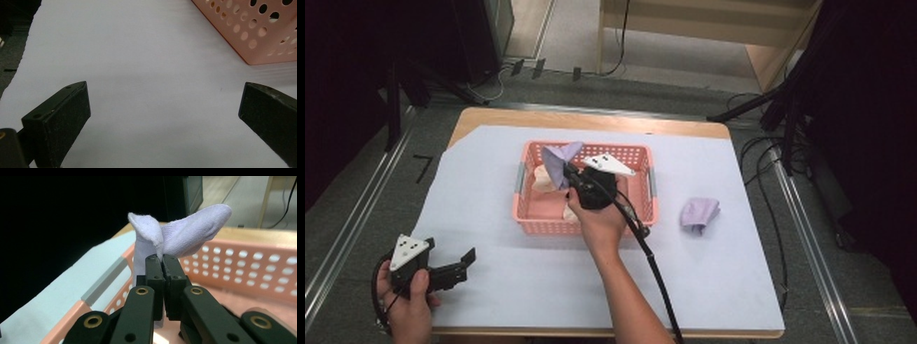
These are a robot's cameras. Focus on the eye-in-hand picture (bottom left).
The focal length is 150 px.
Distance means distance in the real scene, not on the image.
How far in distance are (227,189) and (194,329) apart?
8.254 ft

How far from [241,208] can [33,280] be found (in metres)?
1.977

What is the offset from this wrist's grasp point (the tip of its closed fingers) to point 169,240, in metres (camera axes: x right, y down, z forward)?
(0.008, -0.022, 0.010)

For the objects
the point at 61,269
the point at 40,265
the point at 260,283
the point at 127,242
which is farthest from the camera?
the point at 61,269

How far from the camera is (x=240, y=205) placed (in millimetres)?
1695

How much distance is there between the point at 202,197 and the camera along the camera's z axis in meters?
1.903

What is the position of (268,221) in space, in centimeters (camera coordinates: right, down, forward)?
(109.6, -35.2, 137.4)

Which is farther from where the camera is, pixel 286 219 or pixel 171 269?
pixel 286 219

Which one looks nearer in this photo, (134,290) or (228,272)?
(134,290)

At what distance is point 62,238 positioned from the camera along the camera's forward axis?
993mm

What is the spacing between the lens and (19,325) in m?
0.290

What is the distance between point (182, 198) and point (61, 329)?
139.6 centimetres

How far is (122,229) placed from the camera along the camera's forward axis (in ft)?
1.708

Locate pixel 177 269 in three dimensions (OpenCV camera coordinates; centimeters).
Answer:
(1.6, 0.5, 8.5)

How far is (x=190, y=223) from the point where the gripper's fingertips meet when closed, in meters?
0.043

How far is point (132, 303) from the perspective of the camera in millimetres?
63

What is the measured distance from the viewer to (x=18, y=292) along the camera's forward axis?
85.6 centimetres

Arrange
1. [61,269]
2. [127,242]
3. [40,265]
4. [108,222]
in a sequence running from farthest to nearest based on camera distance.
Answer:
[108,222]
[61,269]
[40,265]
[127,242]

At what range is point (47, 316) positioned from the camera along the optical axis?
0.940 ft

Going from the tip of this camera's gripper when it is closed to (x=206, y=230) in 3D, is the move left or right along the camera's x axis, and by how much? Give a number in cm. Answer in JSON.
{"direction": "right", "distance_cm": 3.5}

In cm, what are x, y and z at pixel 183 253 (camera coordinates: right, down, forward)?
(3.0, -0.6, 13.0)

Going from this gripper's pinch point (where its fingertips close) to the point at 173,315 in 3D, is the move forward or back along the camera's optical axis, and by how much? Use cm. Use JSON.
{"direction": "back", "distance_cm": 3.1}

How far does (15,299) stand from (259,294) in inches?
44.25

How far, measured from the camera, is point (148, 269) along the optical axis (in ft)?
0.284

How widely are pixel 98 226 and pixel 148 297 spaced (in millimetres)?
1254

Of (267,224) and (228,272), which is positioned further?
(267,224)

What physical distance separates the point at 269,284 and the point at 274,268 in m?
0.025
